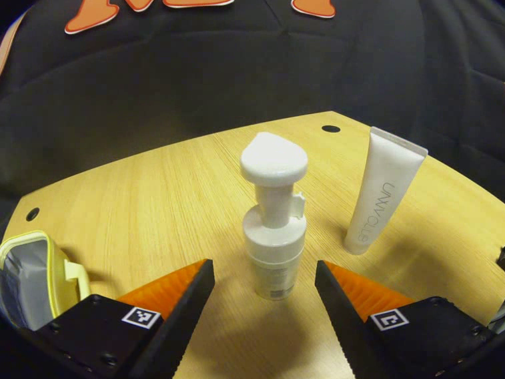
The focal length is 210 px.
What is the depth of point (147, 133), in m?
0.470
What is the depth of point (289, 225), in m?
0.121
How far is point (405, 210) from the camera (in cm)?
29.1
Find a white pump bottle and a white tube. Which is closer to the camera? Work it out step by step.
White pump bottle: at (274, 159), depth ≈ 9.3 cm
White tube: at (395, 155), depth ≈ 14.2 cm
Comparison: 9.3 < 14.2
Closer to the camera: white pump bottle
